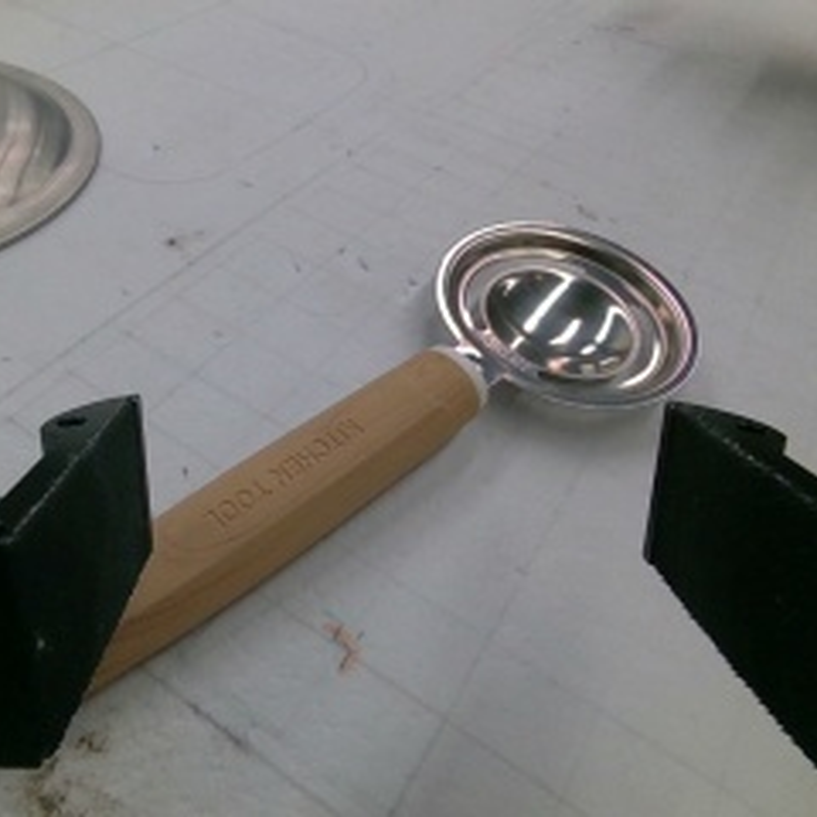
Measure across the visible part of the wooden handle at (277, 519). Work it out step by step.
Real span ≈ 2.2 cm
Edges: (239, 465), (301, 554)
Apparent span = √((301 - 239)² + (554 - 465)²) = 108 px
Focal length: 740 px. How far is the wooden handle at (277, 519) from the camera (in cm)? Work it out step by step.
Distance = focal length × real span / apparent span = 740 × 2.2 / 108 = 15.1 cm
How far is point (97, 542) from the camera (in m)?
0.085
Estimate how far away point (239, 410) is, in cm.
18.4
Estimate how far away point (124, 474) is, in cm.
9.5
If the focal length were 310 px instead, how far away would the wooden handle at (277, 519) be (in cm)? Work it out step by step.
Distance = focal length × real span / apparent span = 310 × 2.2 / 108 = 6.3 cm
